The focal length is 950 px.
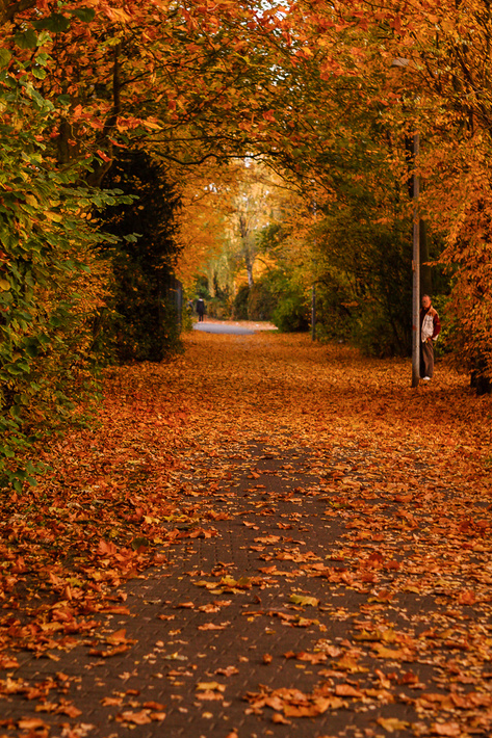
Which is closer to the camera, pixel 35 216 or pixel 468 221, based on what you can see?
pixel 35 216

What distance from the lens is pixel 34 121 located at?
26.7 feet

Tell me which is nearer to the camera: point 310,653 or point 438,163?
point 310,653

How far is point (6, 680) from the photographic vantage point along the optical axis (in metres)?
4.84

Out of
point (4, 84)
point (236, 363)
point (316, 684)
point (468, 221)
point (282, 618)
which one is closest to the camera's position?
point (316, 684)

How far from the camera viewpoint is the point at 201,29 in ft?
43.0

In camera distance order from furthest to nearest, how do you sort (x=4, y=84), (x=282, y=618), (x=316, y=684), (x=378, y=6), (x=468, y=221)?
(x=468, y=221)
(x=378, y=6)
(x=4, y=84)
(x=282, y=618)
(x=316, y=684)

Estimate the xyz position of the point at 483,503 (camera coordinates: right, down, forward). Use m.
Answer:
(2.26, 1.29, 9.19)

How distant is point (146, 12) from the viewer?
1399 cm

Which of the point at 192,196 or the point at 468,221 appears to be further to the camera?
the point at 192,196

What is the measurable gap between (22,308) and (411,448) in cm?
635

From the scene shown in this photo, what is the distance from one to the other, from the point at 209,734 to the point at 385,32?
13.6 m

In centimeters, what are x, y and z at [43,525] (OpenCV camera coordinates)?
(-166, 128, 780)

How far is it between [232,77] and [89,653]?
13625 millimetres

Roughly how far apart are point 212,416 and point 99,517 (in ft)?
24.5

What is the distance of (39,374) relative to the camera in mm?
8749

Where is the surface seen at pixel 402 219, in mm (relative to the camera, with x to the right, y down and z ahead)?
(3992, -3825, 24417)

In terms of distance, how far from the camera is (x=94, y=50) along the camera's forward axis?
16.0 metres

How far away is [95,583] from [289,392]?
1387 cm

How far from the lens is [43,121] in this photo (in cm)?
802

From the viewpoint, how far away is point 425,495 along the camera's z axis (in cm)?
953

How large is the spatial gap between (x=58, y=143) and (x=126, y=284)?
515 centimetres

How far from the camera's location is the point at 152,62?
15.1 m
